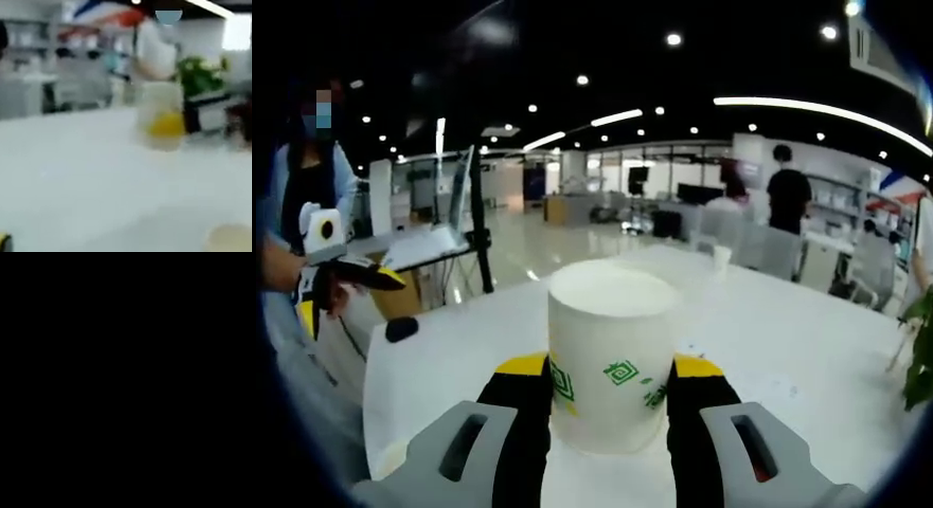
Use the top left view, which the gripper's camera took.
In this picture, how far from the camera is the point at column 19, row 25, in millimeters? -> It's about 4509mm away.
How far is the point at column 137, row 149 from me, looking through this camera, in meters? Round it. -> It's about 0.81m away.
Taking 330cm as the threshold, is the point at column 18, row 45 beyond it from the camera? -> Yes
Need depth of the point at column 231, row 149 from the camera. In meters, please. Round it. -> Approximately 0.85m.
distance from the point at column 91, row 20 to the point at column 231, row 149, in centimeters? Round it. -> Roughly 547cm in a straight line.
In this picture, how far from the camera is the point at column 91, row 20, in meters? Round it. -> It's roughly 5.53m from the lens.
